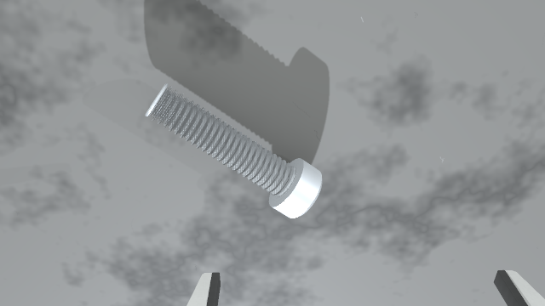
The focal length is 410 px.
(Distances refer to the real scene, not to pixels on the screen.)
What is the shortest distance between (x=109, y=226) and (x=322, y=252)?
0.135 metres

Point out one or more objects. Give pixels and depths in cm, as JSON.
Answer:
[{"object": "bolt", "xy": [241, 154], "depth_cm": 21.0}]

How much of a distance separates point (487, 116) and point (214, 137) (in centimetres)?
15.0

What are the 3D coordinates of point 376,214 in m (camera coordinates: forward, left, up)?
(0.257, -0.065, -0.038)

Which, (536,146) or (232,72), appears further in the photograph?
(536,146)

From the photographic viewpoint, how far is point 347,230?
0.262 meters

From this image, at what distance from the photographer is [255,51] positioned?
0.209 m

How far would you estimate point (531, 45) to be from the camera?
211 millimetres

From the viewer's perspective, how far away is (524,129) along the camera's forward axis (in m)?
0.233

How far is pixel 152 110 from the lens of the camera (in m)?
0.196

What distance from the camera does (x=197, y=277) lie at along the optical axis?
27.7 centimetres

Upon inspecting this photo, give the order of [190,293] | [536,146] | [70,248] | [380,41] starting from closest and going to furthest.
1. [380,41]
2. [536,146]
3. [70,248]
4. [190,293]

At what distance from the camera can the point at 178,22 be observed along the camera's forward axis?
0.202 m

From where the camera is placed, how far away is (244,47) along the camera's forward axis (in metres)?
0.208

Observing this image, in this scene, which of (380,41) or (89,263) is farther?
(89,263)

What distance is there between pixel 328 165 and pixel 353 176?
1.7 cm

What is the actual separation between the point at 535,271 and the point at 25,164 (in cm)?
33.0

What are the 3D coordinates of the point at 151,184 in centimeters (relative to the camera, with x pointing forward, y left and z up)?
(24.3, 7.1, -1.9)
